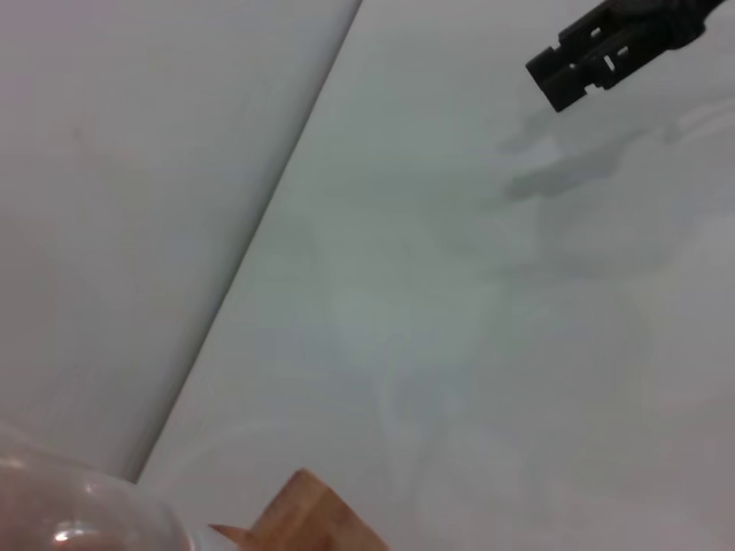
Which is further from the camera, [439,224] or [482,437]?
[439,224]

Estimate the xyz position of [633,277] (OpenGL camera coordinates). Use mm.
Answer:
(149, 1, -385)

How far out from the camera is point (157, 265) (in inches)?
16.79

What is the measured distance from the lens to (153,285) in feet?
1.40

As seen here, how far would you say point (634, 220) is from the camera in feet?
1.32

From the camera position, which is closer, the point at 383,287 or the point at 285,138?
the point at 383,287

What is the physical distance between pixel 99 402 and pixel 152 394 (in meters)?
0.04

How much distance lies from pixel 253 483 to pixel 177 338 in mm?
113

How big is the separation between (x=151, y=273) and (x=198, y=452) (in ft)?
0.36

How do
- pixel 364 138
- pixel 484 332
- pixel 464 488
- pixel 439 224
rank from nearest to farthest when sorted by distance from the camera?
pixel 464 488 → pixel 484 332 → pixel 439 224 → pixel 364 138

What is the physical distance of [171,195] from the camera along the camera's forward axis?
43.1cm

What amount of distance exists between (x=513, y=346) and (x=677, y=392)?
8.3cm

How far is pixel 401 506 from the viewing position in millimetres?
355

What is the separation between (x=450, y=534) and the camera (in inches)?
13.38

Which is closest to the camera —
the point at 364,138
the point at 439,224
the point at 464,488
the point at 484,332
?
the point at 464,488

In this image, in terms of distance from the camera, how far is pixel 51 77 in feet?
1.14

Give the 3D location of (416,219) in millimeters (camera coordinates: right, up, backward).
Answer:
(37, 38, -454)

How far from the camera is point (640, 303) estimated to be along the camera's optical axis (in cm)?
37.5

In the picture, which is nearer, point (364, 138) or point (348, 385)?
point (348, 385)

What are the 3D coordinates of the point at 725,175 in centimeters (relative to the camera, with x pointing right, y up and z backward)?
(20.8, 5.9, -40.2)

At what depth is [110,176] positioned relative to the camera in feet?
1.27

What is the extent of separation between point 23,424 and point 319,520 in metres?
0.19

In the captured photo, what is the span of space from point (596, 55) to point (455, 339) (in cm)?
17.0
